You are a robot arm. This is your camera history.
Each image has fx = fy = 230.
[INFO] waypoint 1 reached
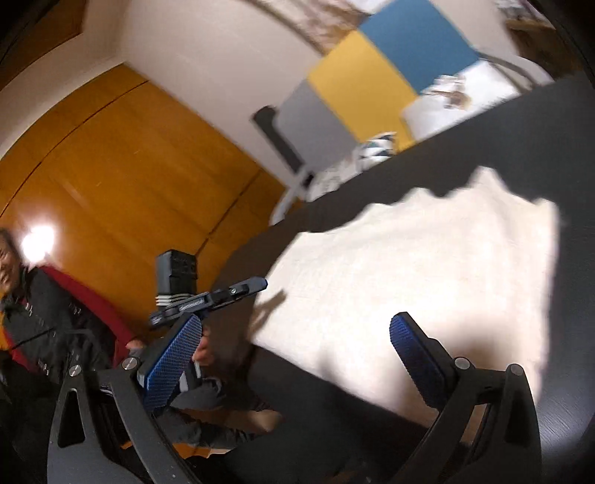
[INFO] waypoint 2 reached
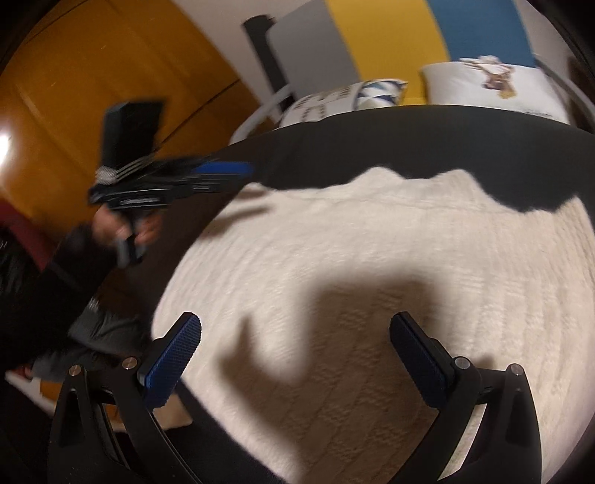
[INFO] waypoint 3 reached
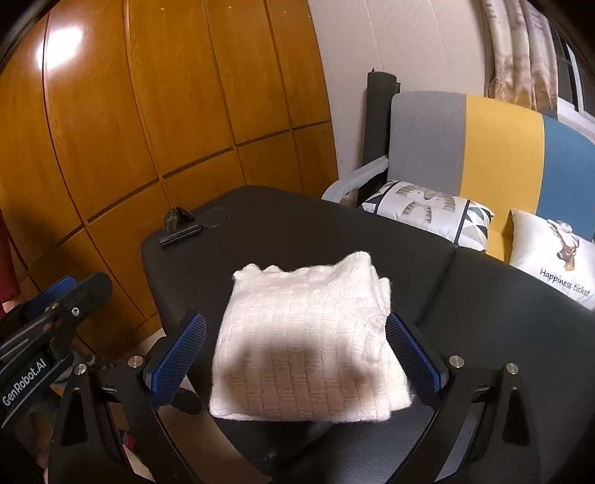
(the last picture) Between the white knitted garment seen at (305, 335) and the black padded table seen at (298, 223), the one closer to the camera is the white knitted garment.
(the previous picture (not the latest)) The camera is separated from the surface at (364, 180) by two hundred twenty-four millimetres.
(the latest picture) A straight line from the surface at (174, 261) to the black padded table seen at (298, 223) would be three hundred sixty-six millimetres long.
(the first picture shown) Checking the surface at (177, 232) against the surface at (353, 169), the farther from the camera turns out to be the surface at (177, 232).
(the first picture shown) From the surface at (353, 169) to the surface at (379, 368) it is eight hundred seventeen millimetres.
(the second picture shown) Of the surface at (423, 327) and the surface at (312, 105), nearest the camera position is the surface at (423, 327).
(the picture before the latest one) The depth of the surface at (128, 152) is one hundred forty-four millimetres.
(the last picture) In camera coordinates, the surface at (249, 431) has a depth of two hundred eighteen millimetres.
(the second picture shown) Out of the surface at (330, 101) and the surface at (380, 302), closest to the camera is the surface at (380, 302).
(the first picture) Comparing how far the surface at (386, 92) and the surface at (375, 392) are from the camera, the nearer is the surface at (375, 392).
